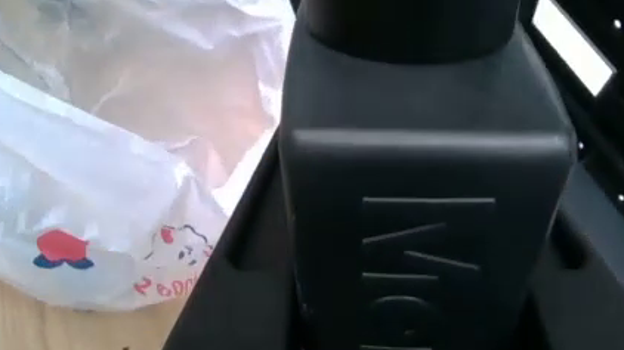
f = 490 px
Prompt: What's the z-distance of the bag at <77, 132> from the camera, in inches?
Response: approx. 8.8 inches

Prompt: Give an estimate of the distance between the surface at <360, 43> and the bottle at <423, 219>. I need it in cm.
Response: approx. 2.5 centimeters

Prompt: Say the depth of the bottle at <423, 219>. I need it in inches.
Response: approx. 2.4 inches

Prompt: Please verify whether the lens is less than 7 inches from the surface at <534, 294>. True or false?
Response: true

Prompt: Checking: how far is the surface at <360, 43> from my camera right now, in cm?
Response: approx. 6.4 centimeters

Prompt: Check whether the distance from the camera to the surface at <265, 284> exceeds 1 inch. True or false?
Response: true

